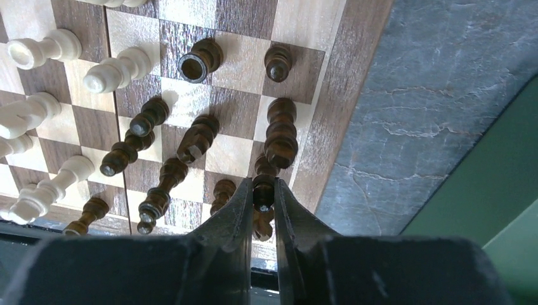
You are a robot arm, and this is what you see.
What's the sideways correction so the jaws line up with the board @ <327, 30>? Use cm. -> right by 3.3 cm
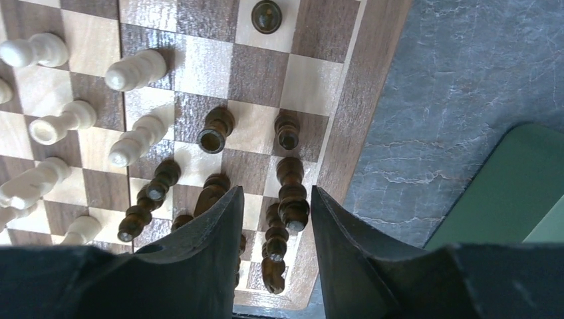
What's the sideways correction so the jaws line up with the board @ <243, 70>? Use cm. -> left by 1.8 cm
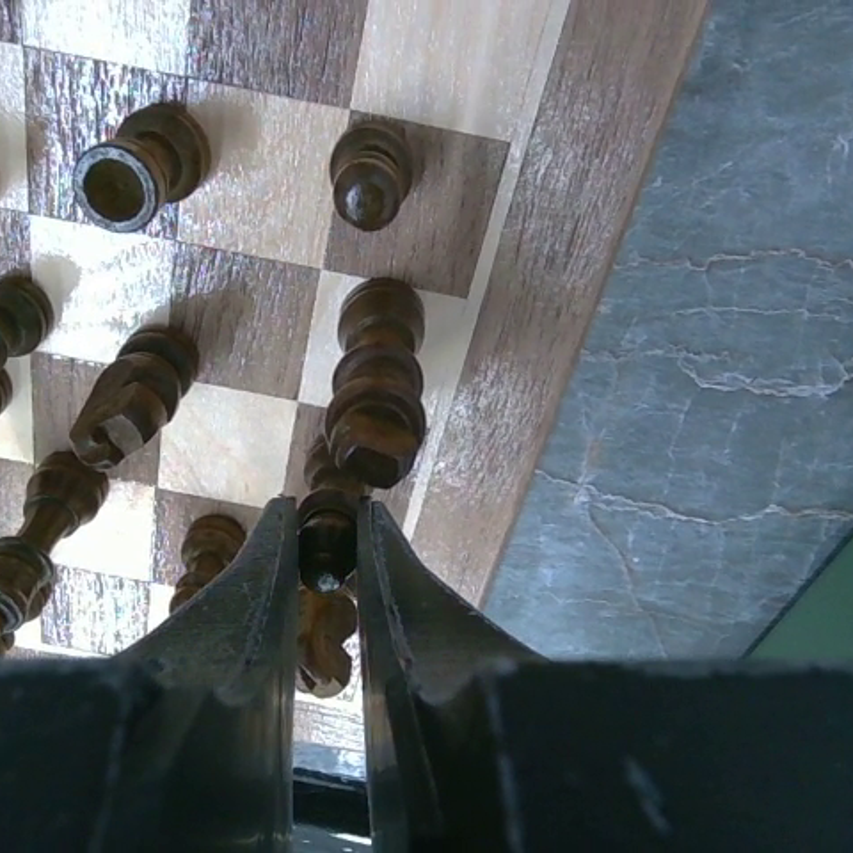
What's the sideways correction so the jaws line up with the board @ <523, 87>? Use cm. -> right by 3.5 cm
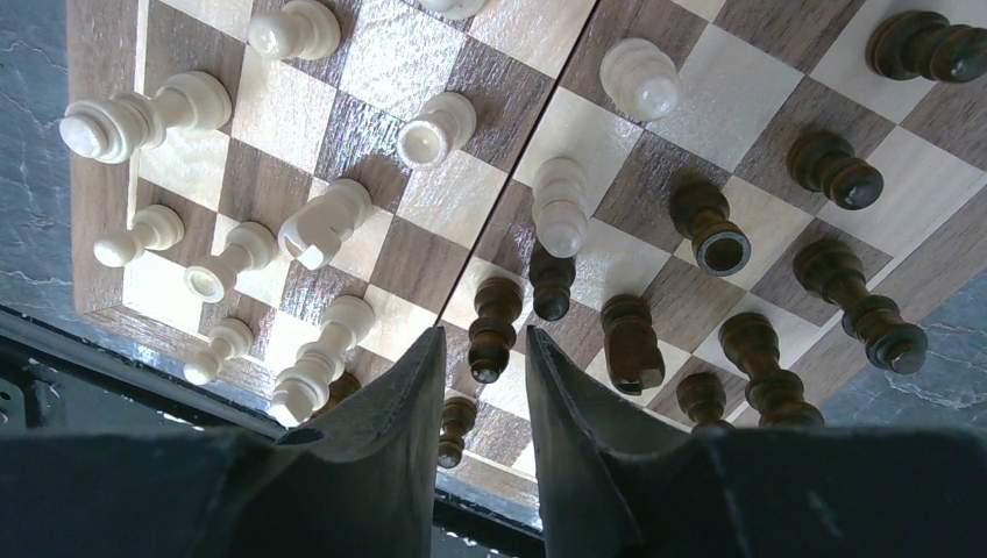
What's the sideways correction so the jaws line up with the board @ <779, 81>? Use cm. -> right by 8.0 cm
